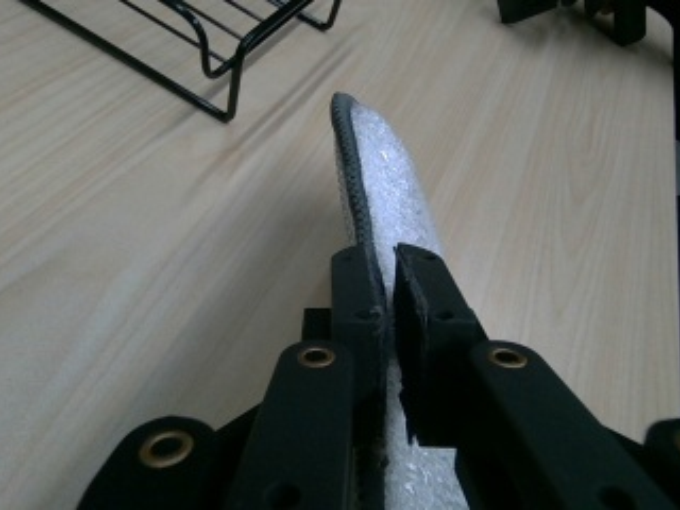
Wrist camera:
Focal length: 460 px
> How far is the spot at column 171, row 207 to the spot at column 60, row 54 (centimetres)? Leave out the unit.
9.6
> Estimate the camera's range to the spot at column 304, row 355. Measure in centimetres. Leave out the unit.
7.3
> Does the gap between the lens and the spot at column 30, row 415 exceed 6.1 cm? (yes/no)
Yes.
